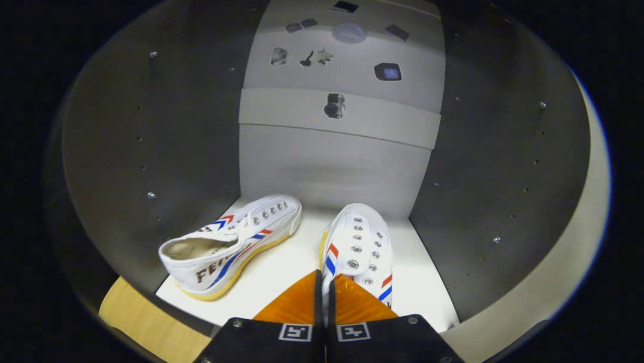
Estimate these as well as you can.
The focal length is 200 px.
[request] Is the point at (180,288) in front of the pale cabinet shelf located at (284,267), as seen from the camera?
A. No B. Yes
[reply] B. Yes
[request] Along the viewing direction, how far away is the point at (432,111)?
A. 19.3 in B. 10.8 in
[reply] B. 10.8 in
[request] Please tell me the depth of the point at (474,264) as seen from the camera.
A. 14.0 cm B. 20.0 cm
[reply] A. 14.0 cm
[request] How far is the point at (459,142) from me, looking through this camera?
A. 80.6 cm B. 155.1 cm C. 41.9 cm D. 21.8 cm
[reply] D. 21.8 cm
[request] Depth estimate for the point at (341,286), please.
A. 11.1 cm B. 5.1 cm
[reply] A. 11.1 cm
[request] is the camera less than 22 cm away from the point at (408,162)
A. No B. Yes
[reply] A. No
